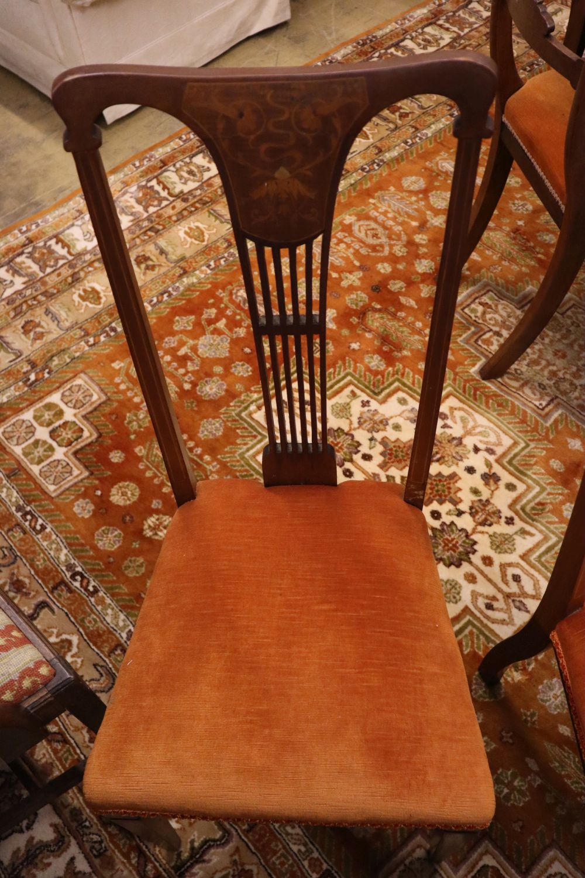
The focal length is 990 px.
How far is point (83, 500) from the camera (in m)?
2.011
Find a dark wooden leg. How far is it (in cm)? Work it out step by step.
Pixel: (489, 189)
Endpoints: (467, 258), (496, 116)
Size in pixels = sqrt((496 - 467)^2 + (258 - 116)^2) = 145 px
True size: about 31.6 cm
Distance from the camera = focal length * true size / size in pixels = 990 * 31.6 / 145 = 215.8 cm
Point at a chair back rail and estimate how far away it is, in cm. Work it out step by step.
Pixel: (281, 224)
Endpoints: (267, 69), (302, 480)
Size in pixels = sqrt((302 - 267)^2 + (480 - 69)^2) = 412 px
True size: about 48.7 cm
Distance from the camera = focal length * true size / size in pixels = 990 * 48.7 / 412 = 117.0 cm
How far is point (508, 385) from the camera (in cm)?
217.0
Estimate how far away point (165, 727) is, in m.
1.239
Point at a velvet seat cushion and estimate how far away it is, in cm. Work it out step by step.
Pixel: (293, 670)
Endpoints: (122, 666), (462, 674)
Size in pixels = sqrt((462 - 122)^2 + (674 - 666)^2) = 340 px
True size: about 43.7 cm
Distance from the camera = focal length * true size / size in pixels = 990 * 43.7 / 340 = 127.2 cm
